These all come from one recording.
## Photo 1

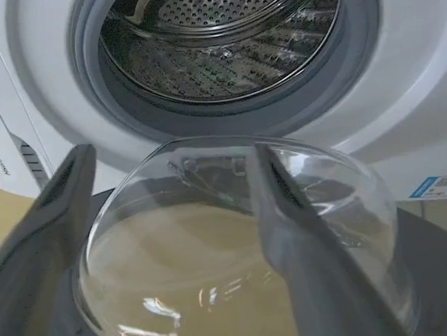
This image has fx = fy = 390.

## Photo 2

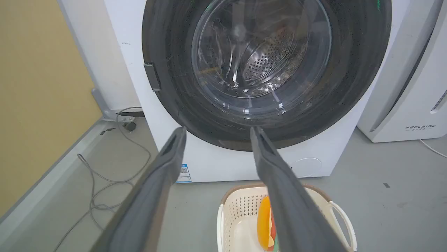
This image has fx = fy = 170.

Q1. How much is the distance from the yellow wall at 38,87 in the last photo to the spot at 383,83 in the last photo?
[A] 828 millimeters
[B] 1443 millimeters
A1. [B] 1443 millimeters

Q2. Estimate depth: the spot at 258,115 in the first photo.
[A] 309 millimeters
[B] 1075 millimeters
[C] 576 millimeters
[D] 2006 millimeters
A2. [C] 576 millimeters

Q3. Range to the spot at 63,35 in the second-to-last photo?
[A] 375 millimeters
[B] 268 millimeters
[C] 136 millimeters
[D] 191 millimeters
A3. [A] 375 millimeters

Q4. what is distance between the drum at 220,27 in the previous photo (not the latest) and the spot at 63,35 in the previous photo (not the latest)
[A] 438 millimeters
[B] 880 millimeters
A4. [A] 438 millimeters

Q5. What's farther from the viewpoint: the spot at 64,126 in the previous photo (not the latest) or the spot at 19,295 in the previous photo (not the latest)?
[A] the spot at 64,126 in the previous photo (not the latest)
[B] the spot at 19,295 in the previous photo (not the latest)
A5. [A] the spot at 64,126 in the previous photo (not the latest)

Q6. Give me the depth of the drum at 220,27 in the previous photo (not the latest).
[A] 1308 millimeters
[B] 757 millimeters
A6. [B] 757 millimeters

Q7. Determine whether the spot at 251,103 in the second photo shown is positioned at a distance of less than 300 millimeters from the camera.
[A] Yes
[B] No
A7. [B] No

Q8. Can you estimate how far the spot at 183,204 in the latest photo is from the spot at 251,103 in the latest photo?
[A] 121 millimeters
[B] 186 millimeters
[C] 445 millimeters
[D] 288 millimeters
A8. [C] 445 millimeters

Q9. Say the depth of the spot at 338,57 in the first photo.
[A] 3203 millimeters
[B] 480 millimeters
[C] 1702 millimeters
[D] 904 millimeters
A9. [B] 480 millimeters

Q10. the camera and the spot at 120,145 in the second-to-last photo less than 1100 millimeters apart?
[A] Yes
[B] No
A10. [A] Yes

